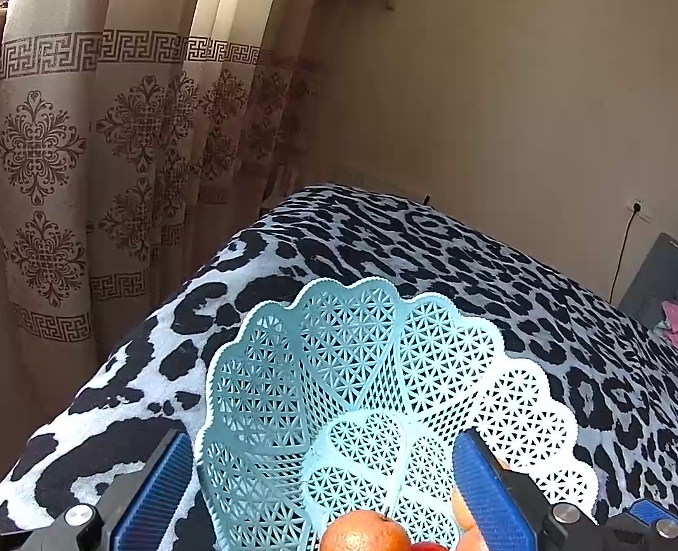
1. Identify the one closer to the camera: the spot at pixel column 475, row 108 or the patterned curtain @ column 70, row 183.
patterned curtain @ column 70, row 183
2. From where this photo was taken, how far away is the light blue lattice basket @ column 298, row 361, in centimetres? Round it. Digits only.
21
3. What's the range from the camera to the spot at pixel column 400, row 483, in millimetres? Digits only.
190
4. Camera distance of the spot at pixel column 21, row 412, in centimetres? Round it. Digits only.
52
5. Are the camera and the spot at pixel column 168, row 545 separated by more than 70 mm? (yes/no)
yes
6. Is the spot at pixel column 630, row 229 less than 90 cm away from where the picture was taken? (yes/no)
no
